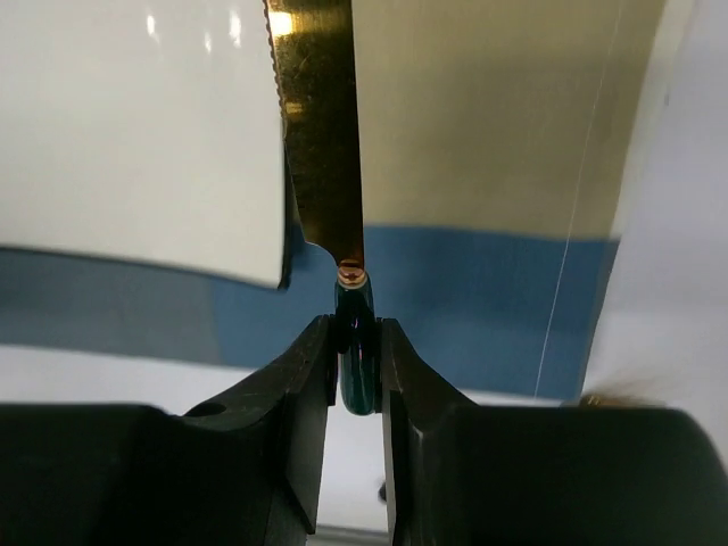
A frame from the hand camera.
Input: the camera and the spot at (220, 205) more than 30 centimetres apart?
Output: No.
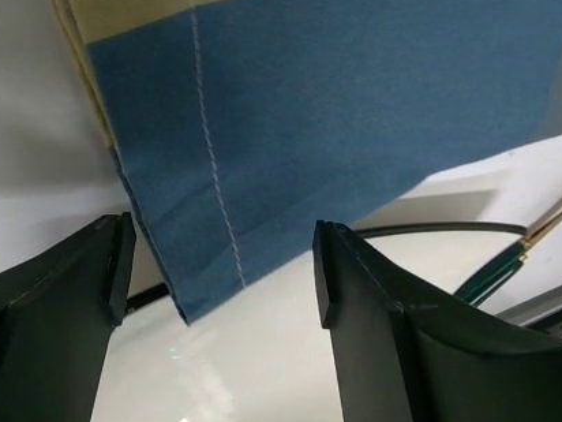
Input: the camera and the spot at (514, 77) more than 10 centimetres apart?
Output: Yes.
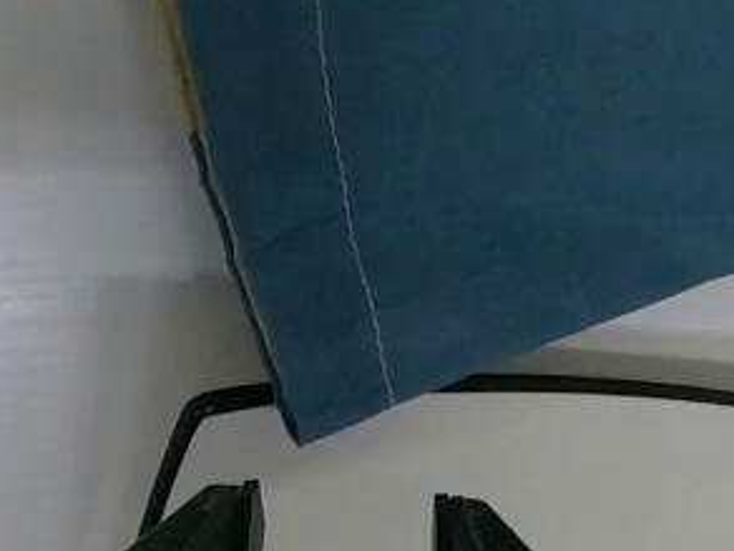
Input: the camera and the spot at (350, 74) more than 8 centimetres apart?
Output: Yes.
